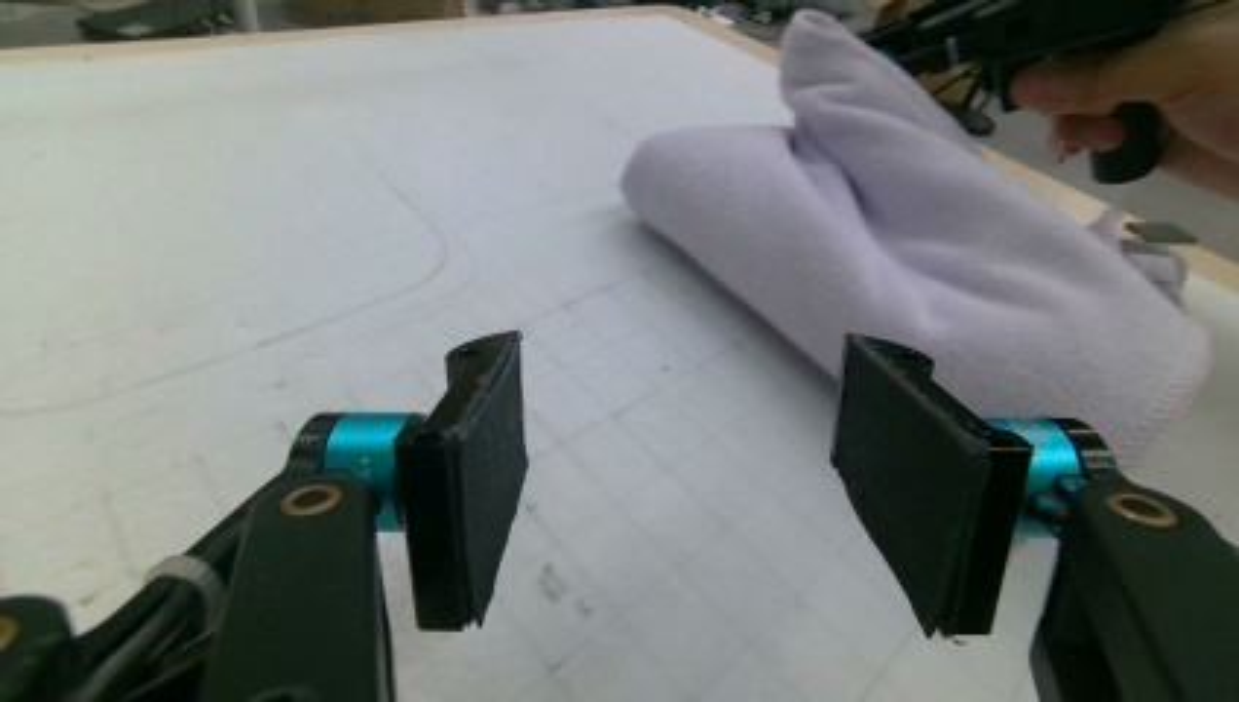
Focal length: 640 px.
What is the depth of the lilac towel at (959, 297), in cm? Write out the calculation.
Physical size ≈ 16.5 cm
Endpoints: (751, 129), (1143, 447)
Apparent size = √((1143 - 751)² + (447 - 129)²) = 505 px
Distance from the camera = focal length · physical size / apparent size = 640 · 16.5 / 505 = 20.9 cm
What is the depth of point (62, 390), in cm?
16.5
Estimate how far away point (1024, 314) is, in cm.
19.5
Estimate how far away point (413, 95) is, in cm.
33.1
